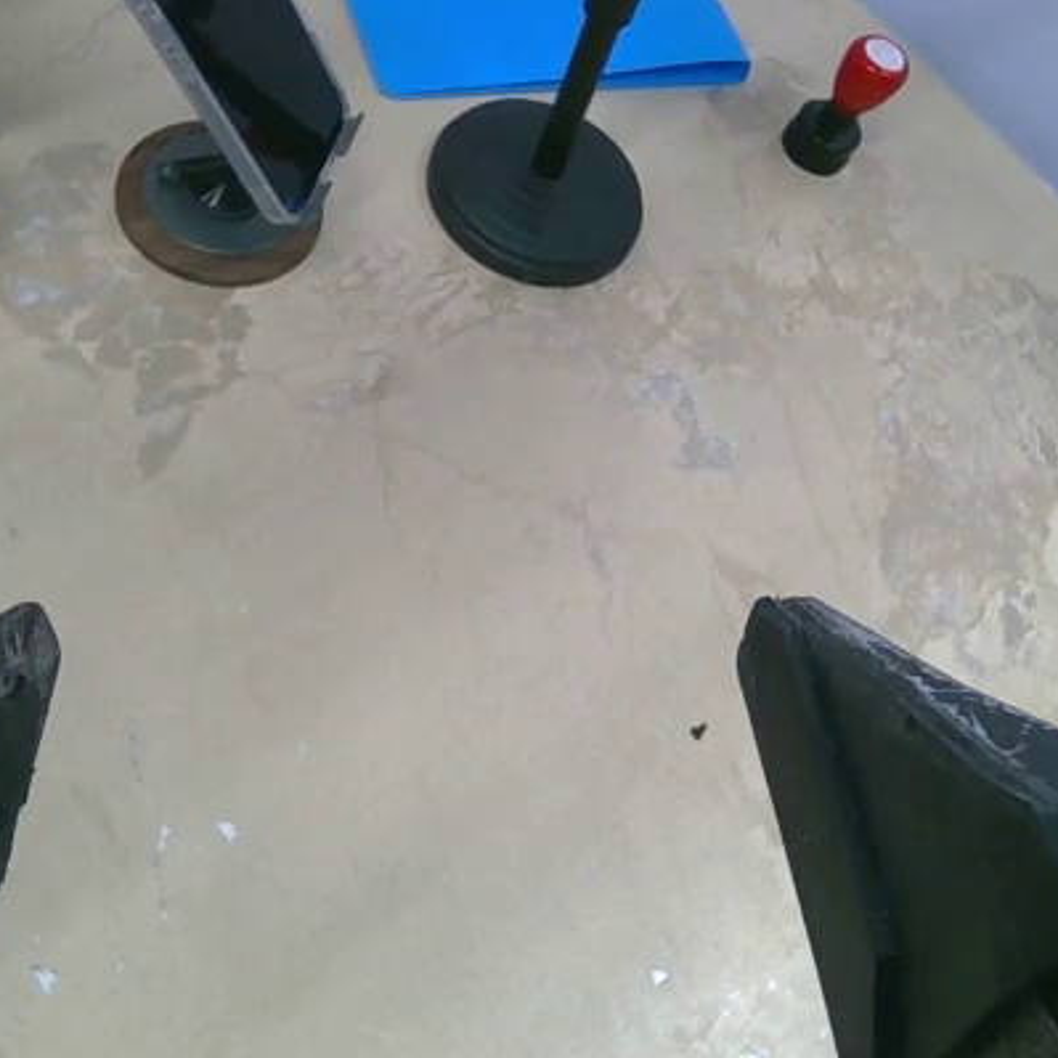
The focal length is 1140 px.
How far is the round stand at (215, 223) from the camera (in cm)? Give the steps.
Physical size ≈ 9.1 cm
Edge pixels: (127, 155), (282, 275)
Size in pixels = √((282 - 127)² + (275 - 155)²) = 196 px
Depth = focal length · physical size / size in pixels = 1140 · 9.1 / 196 = 52.9 cm
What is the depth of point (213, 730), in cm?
41.1
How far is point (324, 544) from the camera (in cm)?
45.8
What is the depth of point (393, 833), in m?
0.411
